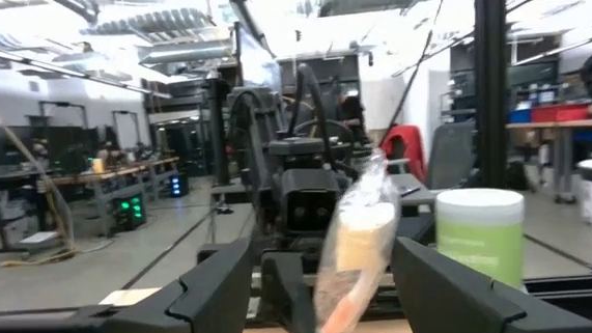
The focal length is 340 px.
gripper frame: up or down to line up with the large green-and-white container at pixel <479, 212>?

down

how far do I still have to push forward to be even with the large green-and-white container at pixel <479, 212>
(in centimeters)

29.4 cm

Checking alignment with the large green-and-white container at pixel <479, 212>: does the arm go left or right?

right

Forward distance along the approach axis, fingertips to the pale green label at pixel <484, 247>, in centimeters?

28.1 cm

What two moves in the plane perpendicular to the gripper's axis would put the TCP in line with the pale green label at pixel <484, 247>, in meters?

right 0.238 m and down 0.160 m

